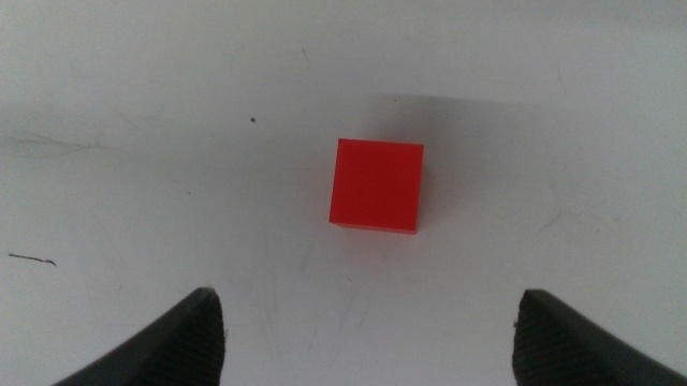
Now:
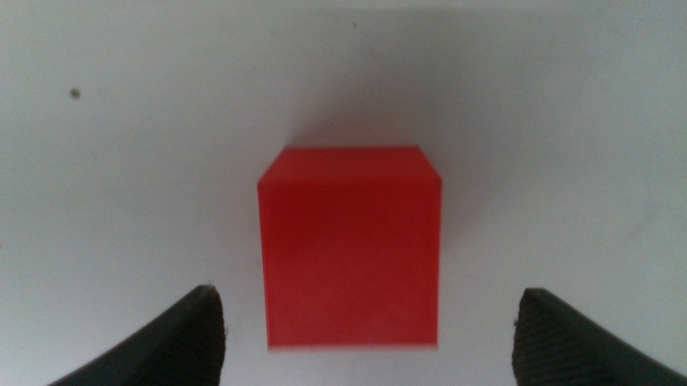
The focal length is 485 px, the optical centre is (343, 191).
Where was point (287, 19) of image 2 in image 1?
[364, 92]
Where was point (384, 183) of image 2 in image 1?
[399, 148]
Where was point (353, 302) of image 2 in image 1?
[377, 206]
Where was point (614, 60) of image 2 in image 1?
[532, 127]
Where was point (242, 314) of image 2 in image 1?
[311, 248]
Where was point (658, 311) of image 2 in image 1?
[569, 281]
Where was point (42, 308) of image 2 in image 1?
[203, 227]
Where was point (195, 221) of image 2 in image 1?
[298, 187]
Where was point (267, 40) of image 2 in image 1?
[353, 100]
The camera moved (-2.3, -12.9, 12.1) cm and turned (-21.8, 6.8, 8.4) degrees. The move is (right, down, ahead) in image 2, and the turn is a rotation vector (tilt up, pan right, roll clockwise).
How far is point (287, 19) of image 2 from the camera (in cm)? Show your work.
In image 1: (364, 92)
Lens distortion: small
Corrected for the turn = (364, 92) rotated by (21.8, -6.8, -8.4) degrees = (272, -126)
Disparity in y = -126 − 19 = -145 px
Pixels from centre = -126 − 191 = -317 px
Depth = (focal length × move down − pixels from centre × move ahead) ÷ disparity = (485 × (-12.9) − (-317) × 12.1) ÷ (-145) = (-6256.5 − (-3835.7)) ÷ (-145) = -2420.8 ÷ (-145) = 16.7 cm
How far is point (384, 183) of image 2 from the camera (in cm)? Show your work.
In image 1: (399, 148)
Lens distortion: small
Corrected for the turn = (399, 148) rotated by (21.8, -6.8, -8.4) degrees = (322, -58)
Disparity in y = -58 − 183 = -241 px
Pixels from centre = -58 − 191 = -249 px
Depth = (focal length × move down − pixels from centre × move ahead) ÷ disparity = (485 × (-12.9) − (-249) × 12.1) ÷ (-241) = (-6256.5 − (-3012.9)) ÷ (-241) = -3243.6 ÷ (-241) = 13.5 cm
